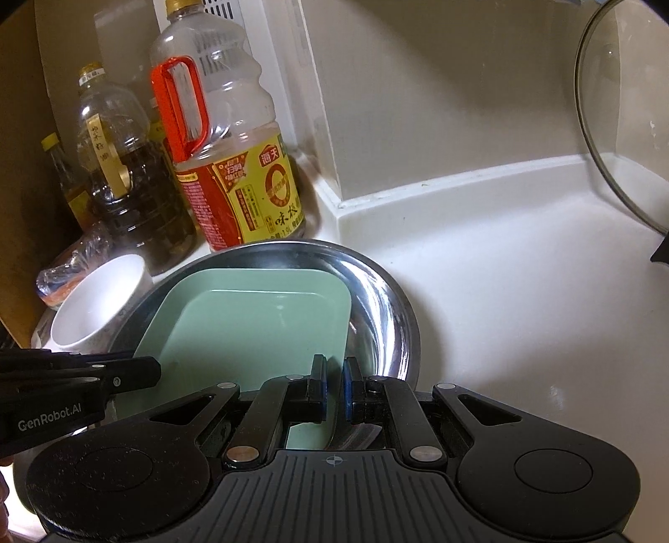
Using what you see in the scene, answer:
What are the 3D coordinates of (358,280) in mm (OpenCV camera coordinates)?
(17, -3, 195)

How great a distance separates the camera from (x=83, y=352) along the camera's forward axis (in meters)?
0.19

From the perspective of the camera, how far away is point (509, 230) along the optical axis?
0.955 ft

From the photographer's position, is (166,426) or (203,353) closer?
(166,426)

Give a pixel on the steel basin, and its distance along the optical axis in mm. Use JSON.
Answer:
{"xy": [389, 305], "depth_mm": 184}

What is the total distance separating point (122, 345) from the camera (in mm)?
193

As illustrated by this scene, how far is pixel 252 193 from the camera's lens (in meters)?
0.27

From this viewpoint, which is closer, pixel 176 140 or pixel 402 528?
pixel 402 528

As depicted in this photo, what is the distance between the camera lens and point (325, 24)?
169 mm

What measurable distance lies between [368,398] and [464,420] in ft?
0.11

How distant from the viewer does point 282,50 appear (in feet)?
0.93

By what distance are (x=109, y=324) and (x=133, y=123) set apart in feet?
0.78

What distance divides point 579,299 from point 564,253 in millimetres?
66

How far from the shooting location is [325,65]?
0.628 feet

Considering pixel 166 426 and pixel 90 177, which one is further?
pixel 90 177

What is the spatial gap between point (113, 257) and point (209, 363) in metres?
0.29

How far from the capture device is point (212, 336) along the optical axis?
190mm

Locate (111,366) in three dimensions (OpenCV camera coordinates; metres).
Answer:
(-0.119, 0.044, 0.134)
